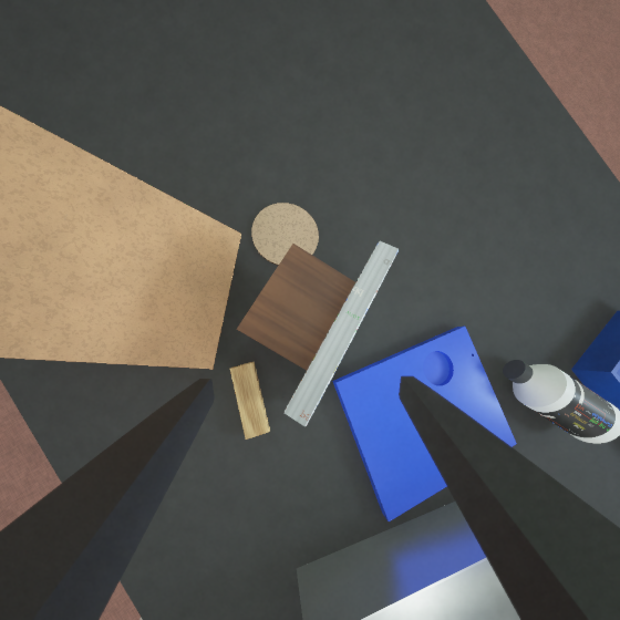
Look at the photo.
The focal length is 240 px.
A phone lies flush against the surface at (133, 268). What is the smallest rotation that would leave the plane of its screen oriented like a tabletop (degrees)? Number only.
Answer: 38
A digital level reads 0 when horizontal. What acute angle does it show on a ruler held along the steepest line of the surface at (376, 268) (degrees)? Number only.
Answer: 16
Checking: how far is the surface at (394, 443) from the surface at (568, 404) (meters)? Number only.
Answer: 0.226
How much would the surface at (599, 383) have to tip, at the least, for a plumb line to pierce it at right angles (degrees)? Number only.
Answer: 90
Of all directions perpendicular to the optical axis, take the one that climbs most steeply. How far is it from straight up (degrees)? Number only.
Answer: 77
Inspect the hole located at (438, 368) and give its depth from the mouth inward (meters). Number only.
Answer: 0.008
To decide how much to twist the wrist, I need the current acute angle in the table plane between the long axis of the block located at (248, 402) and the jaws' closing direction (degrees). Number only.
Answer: 76
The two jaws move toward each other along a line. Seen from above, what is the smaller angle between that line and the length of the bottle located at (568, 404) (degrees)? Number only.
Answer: 32
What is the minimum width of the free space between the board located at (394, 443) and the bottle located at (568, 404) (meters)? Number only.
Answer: 0.021
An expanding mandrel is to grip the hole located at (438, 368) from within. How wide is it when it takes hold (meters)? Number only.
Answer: 0.047
